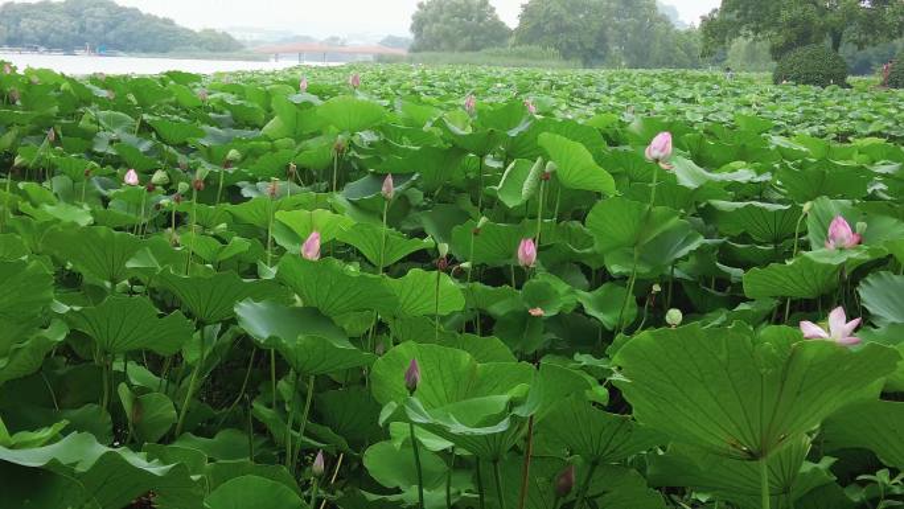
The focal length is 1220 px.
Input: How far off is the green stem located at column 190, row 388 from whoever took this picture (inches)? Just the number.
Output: 139.1
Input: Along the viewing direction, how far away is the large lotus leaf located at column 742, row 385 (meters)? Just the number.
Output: 2.636
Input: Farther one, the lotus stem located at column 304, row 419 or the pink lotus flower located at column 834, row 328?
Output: lotus stem
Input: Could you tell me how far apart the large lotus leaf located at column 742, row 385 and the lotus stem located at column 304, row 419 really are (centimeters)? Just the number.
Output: 131.5
